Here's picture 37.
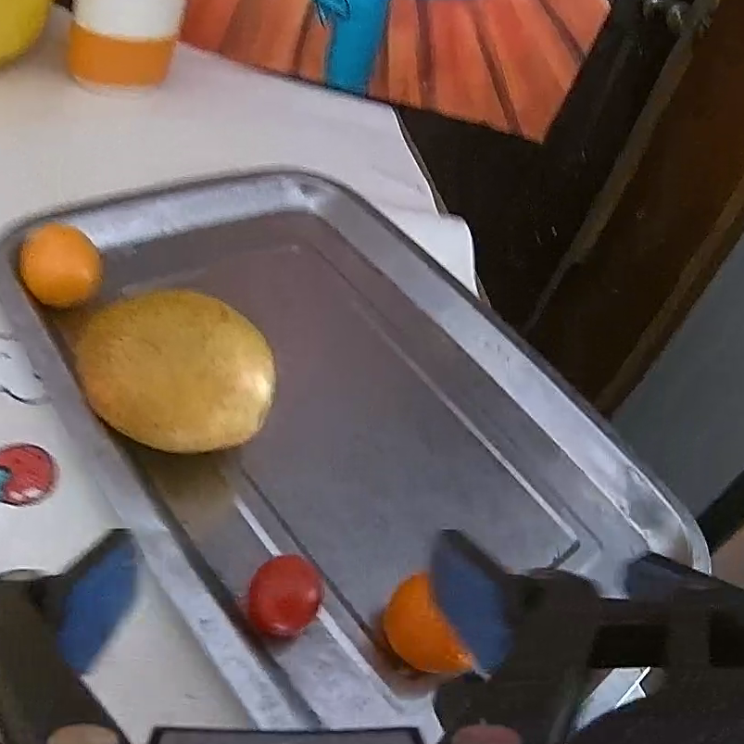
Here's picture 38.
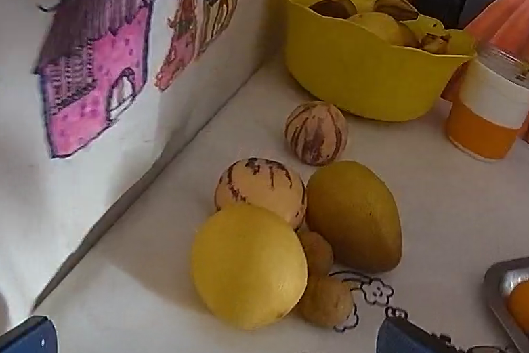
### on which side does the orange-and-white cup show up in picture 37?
Left

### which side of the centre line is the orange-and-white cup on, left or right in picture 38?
Right

